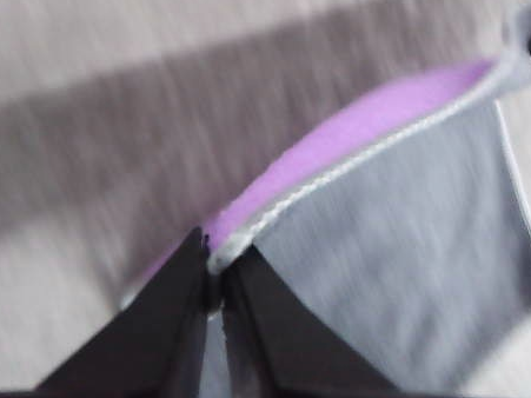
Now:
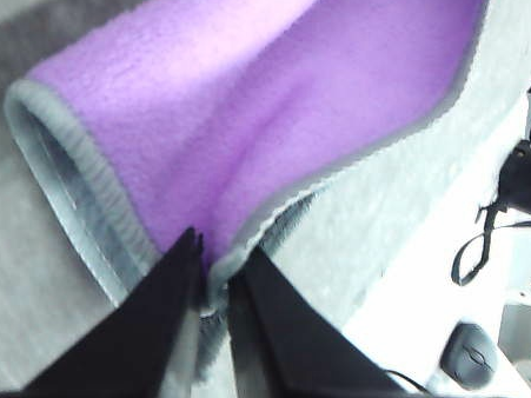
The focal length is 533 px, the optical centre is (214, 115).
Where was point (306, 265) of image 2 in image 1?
out of view
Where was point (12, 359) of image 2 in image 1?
out of view
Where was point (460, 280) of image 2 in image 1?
out of view
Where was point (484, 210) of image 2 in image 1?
out of view
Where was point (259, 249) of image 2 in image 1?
on the gripper
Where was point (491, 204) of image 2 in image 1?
out of view
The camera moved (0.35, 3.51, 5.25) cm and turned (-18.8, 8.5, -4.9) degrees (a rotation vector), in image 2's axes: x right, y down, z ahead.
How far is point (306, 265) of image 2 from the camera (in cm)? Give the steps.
Match in image 1: out of view, so can't triangulate
Depth ≈ 27.5 cm
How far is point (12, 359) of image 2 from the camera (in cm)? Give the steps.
Match in image 1: out of view, so can't triangulate
Depth ≈ 15.7 cm
